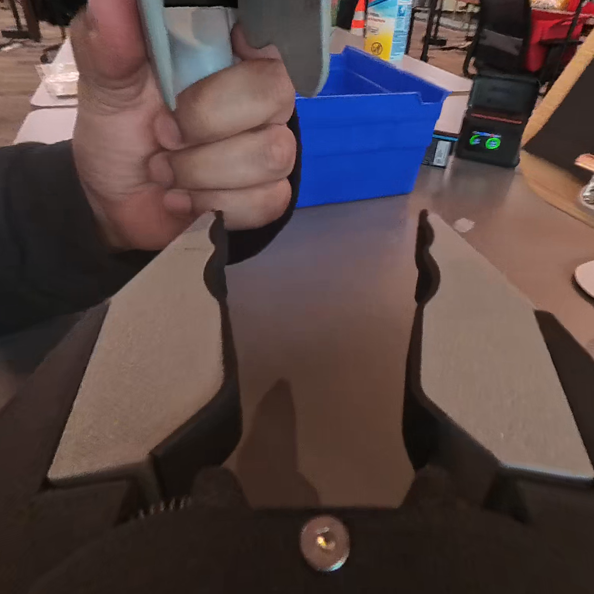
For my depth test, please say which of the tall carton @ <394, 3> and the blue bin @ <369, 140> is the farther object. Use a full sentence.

Of the pair the tall carton @ <394, 3> and the blue bin @ <369, 140>, the one farther out is the tall carton.

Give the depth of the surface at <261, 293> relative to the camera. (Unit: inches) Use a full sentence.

The distance from the camera to the surface at <261, 293> is 11.5 in.

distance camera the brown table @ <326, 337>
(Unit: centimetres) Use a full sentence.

From the viewpoint of this photo, the brown table @ <326, 337> is 26.1 cm away.

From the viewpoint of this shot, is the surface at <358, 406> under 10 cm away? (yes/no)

No

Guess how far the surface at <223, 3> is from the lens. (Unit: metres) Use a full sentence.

The camera sees the surface at <223, 3> at a depth of 0.154 m.

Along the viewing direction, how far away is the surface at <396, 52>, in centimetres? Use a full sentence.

The camera sees the surface at <396, 52> at a depth of 79.1 cm.

